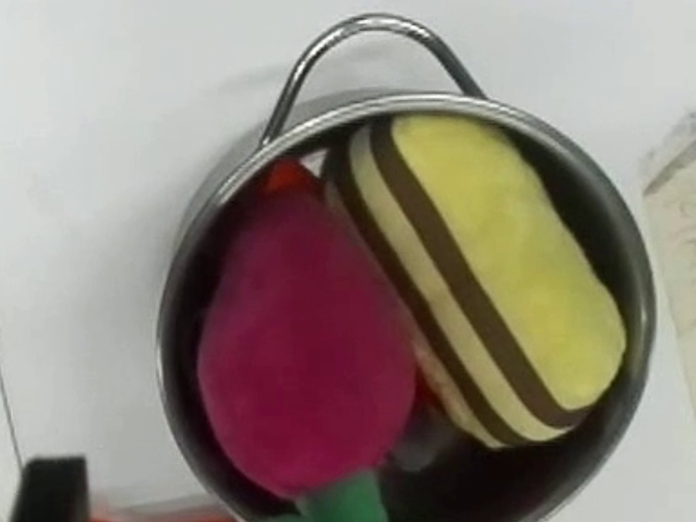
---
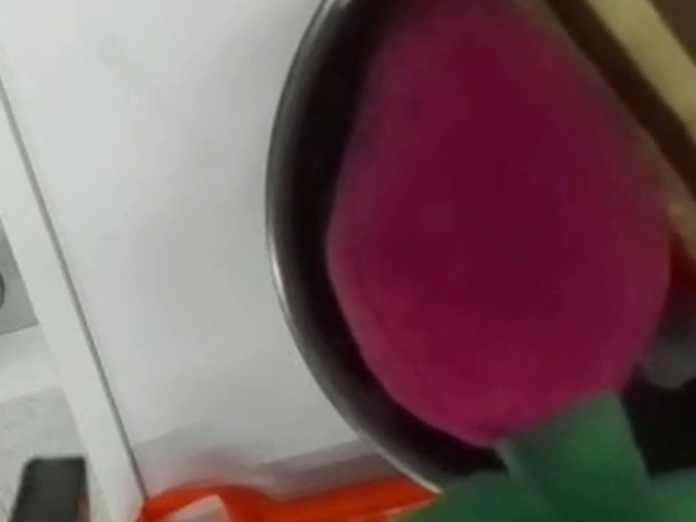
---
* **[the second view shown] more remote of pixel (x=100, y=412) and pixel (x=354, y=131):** pixel (x=100, y=412)
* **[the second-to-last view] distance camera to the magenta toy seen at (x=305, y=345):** 30 cm
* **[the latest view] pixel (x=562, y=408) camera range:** 19 cm
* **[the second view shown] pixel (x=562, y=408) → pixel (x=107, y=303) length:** 12 cm
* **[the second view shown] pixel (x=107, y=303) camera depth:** 27 cm
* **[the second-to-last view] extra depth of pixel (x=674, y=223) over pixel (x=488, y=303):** 7 cm
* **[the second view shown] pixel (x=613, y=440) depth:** 19 cm
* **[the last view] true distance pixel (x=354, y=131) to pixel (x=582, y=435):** 6 cm
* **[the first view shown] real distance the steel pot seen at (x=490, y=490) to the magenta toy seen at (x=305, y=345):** 7 cm
